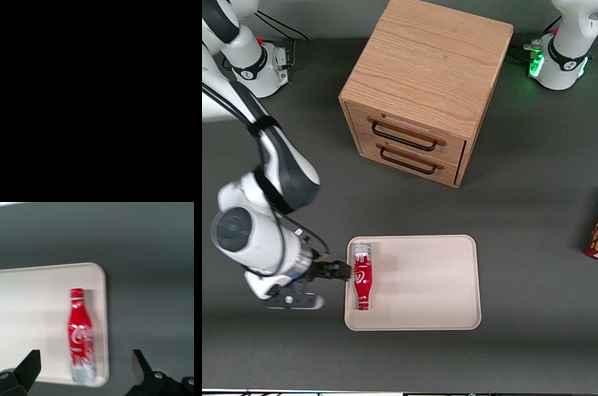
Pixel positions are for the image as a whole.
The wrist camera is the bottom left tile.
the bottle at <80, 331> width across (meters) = 0.053
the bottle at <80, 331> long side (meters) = 0.199
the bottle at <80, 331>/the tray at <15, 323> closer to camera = bottle
